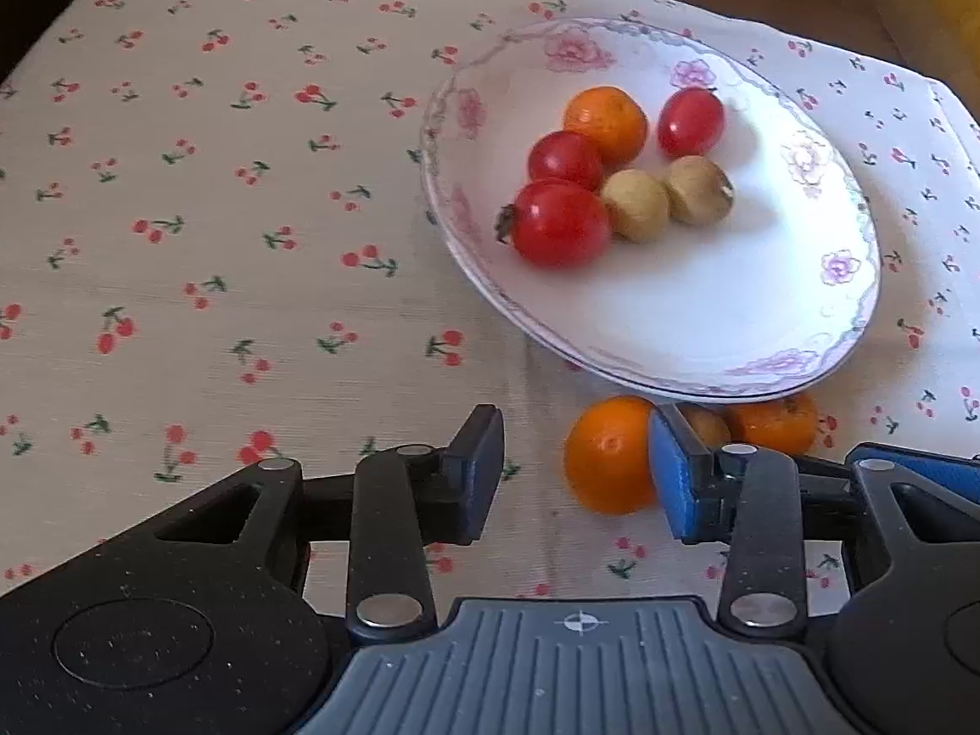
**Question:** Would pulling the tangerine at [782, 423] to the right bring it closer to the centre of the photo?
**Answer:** No

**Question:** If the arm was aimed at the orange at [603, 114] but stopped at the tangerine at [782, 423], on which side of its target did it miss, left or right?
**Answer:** Right

